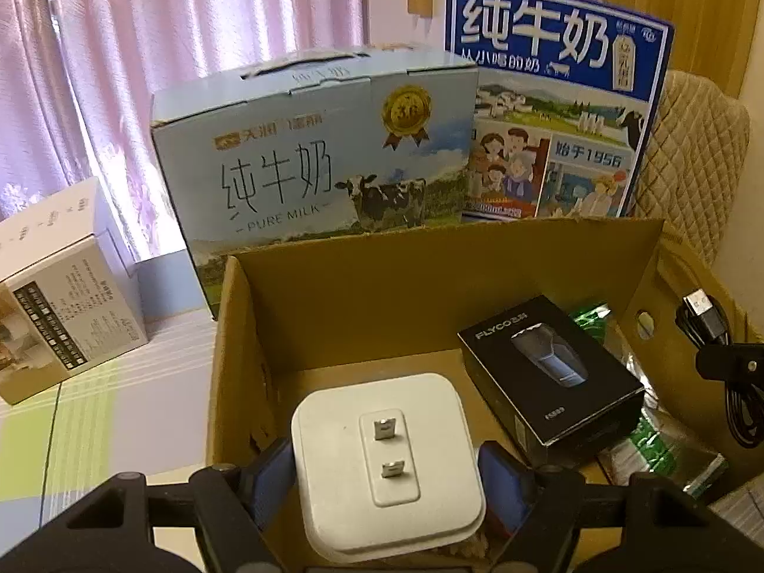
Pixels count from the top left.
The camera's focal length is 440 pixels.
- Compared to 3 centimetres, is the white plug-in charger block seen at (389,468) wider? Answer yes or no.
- Yes.
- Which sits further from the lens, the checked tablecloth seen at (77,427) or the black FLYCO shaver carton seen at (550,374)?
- The checked tablecloth.
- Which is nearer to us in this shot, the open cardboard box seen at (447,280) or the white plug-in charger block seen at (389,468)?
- The white plug-in charger block.
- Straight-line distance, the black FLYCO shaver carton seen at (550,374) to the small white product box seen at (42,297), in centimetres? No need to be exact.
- Roughly 40 centimetres.
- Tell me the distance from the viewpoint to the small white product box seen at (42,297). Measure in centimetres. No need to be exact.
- Roughly 28 centimetres.
